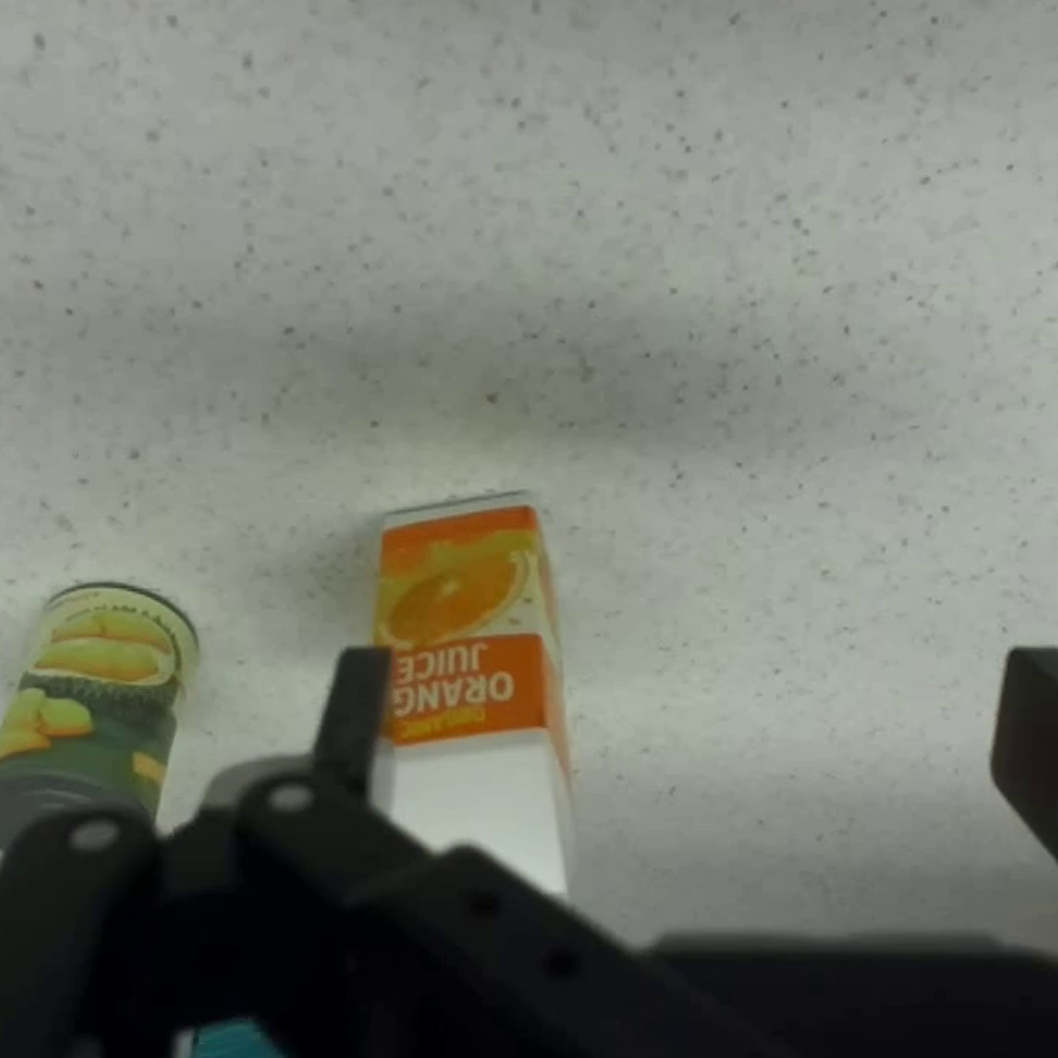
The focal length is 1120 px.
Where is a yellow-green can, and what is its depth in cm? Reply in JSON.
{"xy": [83, 738], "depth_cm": 26.6}
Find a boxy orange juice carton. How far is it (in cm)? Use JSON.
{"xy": [464, 605], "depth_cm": 25.0}
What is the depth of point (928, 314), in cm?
24.2
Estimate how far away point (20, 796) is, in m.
0.263
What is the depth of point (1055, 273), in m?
0.235
